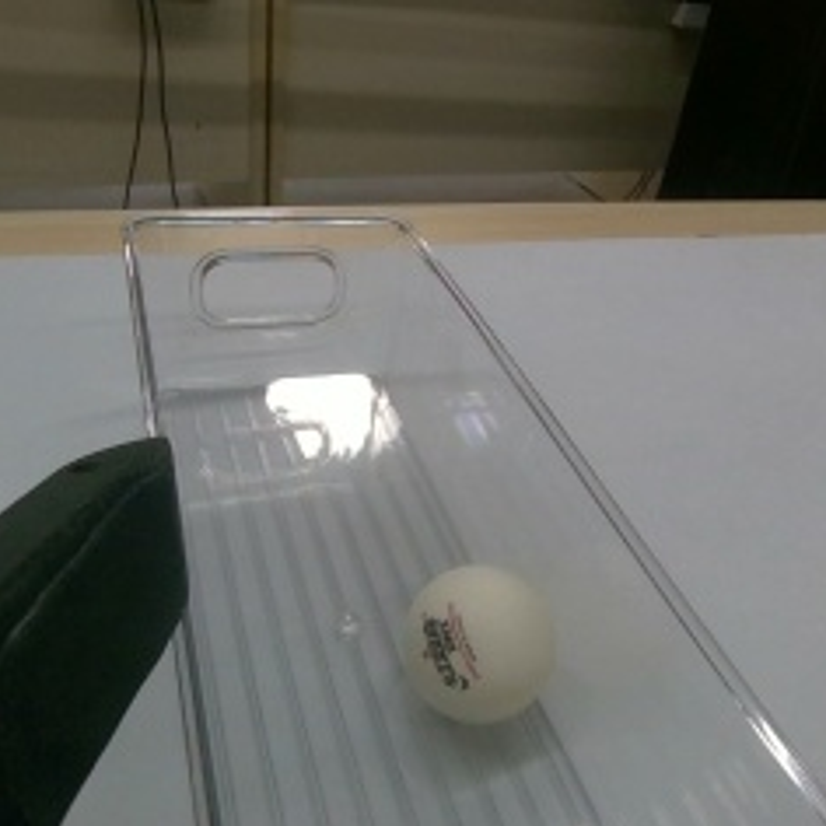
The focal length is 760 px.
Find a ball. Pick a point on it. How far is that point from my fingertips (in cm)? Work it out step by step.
Where the fingertips would meet: pixel (516, 471), depth ≈ 11.4 cm
Ball: pixel (481, 638), depth ≈ 18.9 cm
Forward = object depth − fingertip depth = 18.9 − 11.4 = 7.5 cm
Right of the fingertips ≈ -0.2 cm
Down from the fingertips ≈ 4.7 cm
Straight-line distance = √(forward² + right² + down²) = √(7.5² + (-0.2)² + 4.7²) = 8.9 cm
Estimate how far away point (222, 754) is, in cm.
19.5
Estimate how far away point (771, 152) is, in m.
1.400
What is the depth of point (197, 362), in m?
0.298
